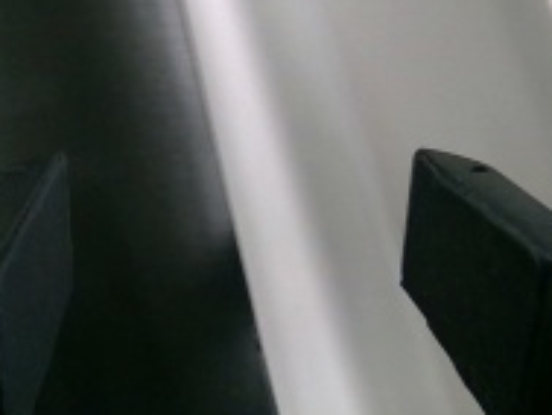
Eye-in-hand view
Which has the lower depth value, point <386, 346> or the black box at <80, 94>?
the black box at <80, 94>
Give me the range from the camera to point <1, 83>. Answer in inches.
about 5 in
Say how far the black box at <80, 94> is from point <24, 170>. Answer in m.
about 0.04 m
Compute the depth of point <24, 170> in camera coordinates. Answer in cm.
about 9 cm
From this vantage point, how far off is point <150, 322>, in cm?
about 12 cm
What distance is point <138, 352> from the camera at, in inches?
about 5 in
